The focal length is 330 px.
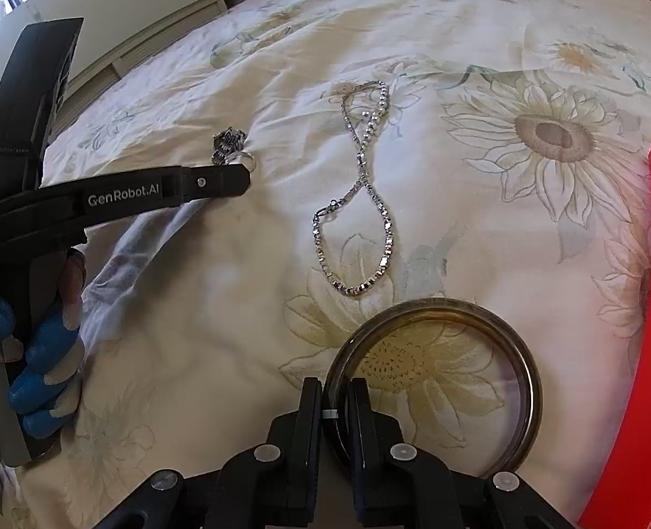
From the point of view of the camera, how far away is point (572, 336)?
9.6cm

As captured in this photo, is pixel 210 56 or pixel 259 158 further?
pixel 210 56

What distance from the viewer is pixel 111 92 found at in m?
0.660

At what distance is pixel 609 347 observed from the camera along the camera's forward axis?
0.290 feet

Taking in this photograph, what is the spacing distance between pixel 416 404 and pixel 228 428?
71 millimetres

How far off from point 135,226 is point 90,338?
0.087 metres

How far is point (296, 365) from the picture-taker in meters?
0.121

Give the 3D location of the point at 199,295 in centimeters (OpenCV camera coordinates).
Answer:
(-6.2, 1.4, 15.6)

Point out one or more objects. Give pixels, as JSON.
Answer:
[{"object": "dark bangle", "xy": [434, 388]}]

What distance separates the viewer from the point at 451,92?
188 millimetres

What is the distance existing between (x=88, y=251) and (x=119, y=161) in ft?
0.267

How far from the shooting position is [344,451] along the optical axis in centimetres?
9.5

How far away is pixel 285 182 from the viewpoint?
0.187 meters

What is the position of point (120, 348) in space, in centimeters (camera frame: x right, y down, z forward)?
(-11.0, 4.2, 14.9)

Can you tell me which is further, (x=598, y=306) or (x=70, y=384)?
(x=70, y=384)

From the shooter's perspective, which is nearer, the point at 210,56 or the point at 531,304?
the point at 531,304

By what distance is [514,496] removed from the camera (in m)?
0.051

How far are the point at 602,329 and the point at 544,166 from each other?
89mm
